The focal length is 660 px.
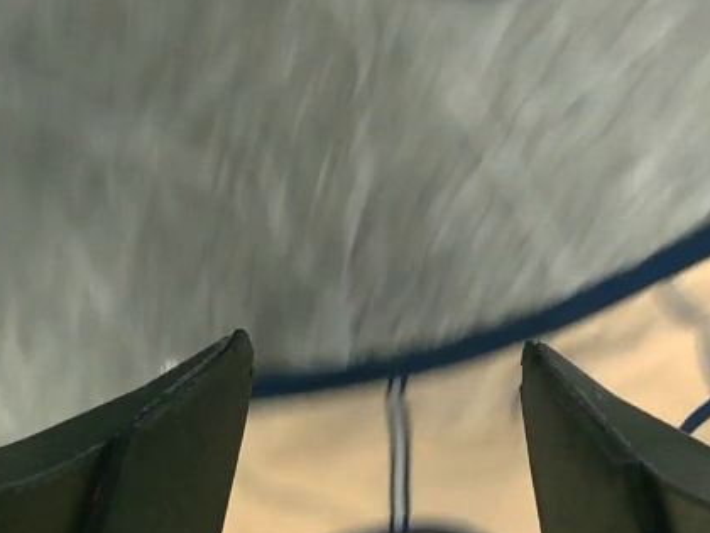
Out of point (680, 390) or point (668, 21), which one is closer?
point (680, 390)

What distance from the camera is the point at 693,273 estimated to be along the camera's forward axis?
31.6 centimetres

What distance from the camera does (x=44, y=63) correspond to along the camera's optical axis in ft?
0.95

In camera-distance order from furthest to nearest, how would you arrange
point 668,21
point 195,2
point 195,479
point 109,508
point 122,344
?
point 668,21 > point 195,2 > point 122,344 > point 195,479 > point 109,508

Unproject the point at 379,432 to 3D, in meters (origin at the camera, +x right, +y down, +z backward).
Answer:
(0.011, 0.072, -0.287)

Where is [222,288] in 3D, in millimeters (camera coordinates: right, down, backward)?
(-56, 9, -286)

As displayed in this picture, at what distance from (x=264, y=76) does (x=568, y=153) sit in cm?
14.8

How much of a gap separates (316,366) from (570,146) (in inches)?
6.34

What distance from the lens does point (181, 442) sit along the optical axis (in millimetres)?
108

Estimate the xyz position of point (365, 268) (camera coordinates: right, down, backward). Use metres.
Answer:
(0.005, 0.001, -0.296)

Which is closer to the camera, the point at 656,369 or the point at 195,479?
the point at 195,479

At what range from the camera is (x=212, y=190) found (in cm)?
29.1

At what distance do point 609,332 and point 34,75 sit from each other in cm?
27.9

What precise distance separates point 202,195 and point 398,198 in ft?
0.28

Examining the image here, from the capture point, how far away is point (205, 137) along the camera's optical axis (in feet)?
0.96

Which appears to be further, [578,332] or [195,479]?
[578,332]

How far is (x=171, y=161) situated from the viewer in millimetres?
291

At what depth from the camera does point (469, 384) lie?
29.5 cm

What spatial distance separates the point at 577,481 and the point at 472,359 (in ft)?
0.66

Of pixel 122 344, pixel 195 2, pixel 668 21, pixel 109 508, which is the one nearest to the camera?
pixel 109 508

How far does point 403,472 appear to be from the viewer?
28.6 cm

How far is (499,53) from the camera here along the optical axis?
31.8 cm

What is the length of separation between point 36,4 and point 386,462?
0.806ft
